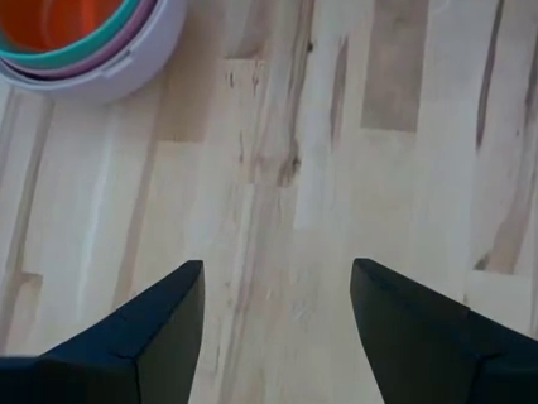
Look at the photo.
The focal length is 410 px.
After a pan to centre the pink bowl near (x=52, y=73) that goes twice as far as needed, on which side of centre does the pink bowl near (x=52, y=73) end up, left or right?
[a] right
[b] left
[a] right

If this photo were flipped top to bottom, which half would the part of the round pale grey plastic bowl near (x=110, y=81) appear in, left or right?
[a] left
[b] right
[a] left

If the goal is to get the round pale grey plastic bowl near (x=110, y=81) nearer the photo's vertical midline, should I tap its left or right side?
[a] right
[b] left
[b] left

